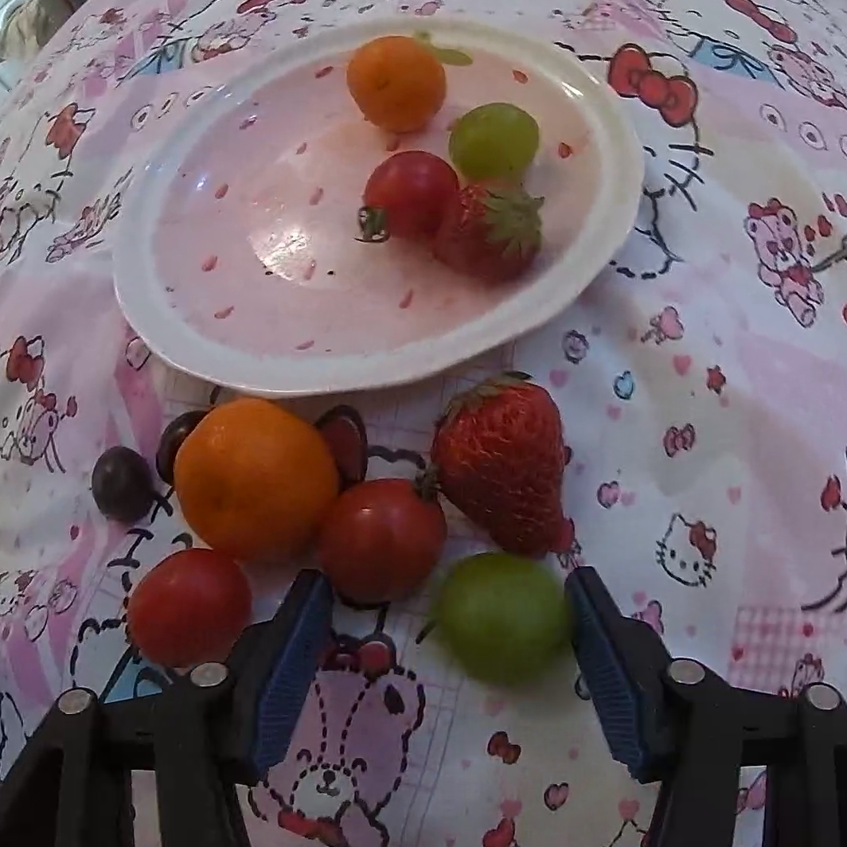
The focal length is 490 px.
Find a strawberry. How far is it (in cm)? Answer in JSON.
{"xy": [500, 443], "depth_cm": 11.0}
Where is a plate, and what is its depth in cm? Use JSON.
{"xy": [243, 275], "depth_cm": 16.3}
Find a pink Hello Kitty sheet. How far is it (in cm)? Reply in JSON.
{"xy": [827, 382], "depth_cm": 11.9}
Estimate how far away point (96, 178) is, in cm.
18.7
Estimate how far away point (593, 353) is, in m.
0.136
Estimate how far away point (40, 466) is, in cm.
14.6
